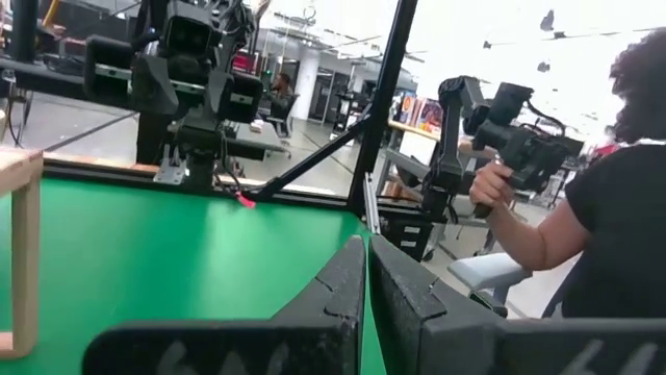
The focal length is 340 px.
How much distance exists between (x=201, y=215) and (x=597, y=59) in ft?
17.034

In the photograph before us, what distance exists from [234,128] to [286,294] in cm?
84.8

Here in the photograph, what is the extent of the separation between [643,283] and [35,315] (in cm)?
81.6

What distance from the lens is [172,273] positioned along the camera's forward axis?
0.420 metres

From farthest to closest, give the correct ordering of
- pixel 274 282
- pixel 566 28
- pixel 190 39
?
pixel 566 28
pixel 274 282
pixel 190 39

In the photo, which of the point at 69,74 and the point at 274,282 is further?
the point at 69,74

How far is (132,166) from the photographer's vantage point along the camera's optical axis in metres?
0.728

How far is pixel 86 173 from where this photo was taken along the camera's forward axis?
62.5 centimetres

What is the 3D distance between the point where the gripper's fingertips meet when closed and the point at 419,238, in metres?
0.839

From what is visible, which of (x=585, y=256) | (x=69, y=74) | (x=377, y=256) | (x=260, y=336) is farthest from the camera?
(x=69, y=74)

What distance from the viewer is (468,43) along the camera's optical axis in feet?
14.689

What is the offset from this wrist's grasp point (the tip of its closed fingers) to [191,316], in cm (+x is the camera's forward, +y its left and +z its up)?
(24.9, 16.4, -11.5)

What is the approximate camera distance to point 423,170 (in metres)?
3.172

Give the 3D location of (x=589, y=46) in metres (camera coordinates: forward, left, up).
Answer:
(4.119, -3.132, 1.786)

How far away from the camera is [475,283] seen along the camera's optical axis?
0.797 m

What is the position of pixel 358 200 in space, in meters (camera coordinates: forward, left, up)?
(0.817, -0.054, -0.023)

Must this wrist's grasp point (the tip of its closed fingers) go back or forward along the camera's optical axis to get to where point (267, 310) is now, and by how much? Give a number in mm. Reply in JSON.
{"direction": "forward", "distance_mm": 287}

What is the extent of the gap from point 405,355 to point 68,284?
1.385ft

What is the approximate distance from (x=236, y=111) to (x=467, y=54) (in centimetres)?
481.7

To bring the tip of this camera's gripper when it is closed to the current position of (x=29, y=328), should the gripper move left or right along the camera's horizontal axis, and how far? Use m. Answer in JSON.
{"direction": "left", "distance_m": 0.256}

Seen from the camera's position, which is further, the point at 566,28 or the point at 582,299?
the point at 566,28

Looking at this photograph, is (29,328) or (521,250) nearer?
(29,328)

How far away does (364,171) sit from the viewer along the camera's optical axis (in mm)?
809

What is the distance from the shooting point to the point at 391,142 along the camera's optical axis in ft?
12.338

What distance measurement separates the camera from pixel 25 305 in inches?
10.17

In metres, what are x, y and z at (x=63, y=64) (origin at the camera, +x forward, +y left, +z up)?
(0.970, 0.791, 0.369)

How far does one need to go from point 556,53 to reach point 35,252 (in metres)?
5.371
